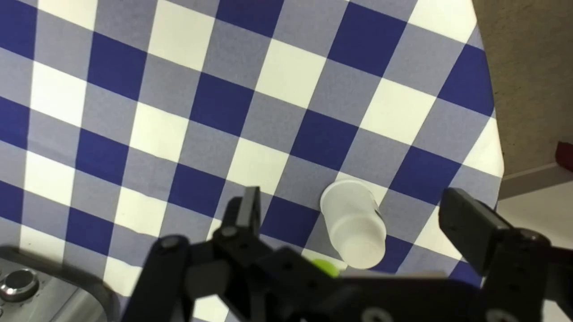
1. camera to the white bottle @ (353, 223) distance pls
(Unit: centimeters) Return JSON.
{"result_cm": 22.5}
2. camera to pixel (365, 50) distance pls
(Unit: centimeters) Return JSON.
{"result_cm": 24.1}
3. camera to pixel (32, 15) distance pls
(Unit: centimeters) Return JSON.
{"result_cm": 25.2}
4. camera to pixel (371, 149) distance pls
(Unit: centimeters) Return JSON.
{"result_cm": 26.6}
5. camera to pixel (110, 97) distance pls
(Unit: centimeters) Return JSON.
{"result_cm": 26.9}
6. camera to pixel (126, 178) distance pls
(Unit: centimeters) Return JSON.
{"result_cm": 29.4}
